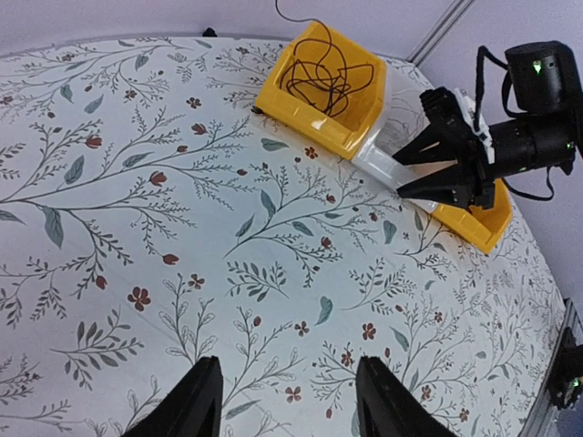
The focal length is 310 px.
### Camera distance of the floral cloth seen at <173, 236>? Give it in m.
0.235 m

### Does the floral cloth lie left or right of the jaws?
Left

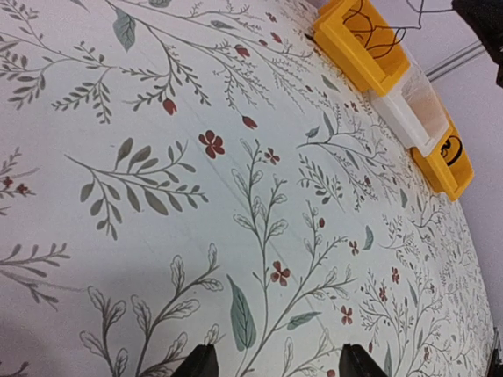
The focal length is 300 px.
### Camera distance of the floral cloth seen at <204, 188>? Give it in m.
0.144 m

### Does the yellow bin seen at <365, 52> lie left or right of the jaws?
Right

